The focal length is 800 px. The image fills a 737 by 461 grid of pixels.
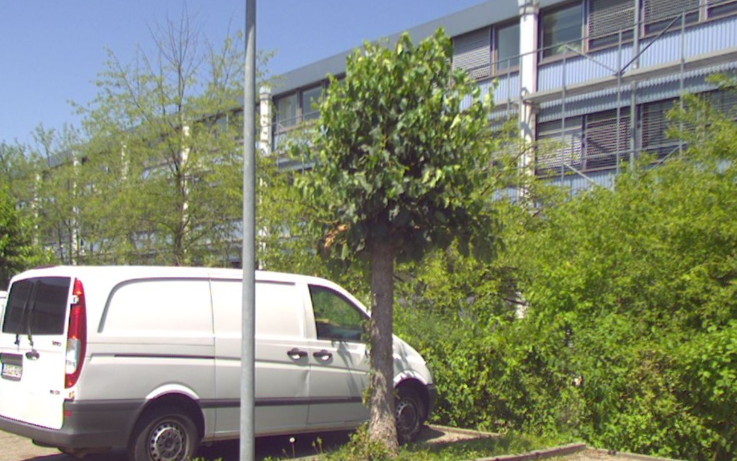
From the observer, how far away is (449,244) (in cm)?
743

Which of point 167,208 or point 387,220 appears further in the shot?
point 167,208

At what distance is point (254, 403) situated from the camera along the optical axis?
6053 mm

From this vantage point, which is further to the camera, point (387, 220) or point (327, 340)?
point (327, 340)

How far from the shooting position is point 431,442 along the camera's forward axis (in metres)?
9.30

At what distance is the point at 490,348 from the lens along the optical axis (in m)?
9.75

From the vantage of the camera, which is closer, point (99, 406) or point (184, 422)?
point (99, 406)

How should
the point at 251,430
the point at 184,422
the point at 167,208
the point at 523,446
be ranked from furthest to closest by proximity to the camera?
the point at 167,208 → the point at 523,446 → the point at 251,430 → the point at 184,422

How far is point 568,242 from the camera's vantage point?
39.6ft

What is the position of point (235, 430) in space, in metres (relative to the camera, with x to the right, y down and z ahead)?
(-1.23, 1.79, 7.19)

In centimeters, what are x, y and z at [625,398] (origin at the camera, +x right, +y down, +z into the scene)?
(265, 172, 866)

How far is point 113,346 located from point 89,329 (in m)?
0.25

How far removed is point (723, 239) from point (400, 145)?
402 centimetres

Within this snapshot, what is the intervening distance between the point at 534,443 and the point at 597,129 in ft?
51.2

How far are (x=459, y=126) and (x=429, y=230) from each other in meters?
0.90

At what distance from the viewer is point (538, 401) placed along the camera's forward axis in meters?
9.50

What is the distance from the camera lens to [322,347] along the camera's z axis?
26.4ft

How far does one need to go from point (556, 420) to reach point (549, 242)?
3036mm

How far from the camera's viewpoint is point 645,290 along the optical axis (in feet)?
35.6

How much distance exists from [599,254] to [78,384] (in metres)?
6.70

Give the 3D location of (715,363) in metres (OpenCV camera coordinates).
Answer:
(3.27, 1.26, 8.08)

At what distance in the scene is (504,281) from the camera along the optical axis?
51.6 feet

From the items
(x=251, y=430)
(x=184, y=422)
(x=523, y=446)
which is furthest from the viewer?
(x=523, y=446)
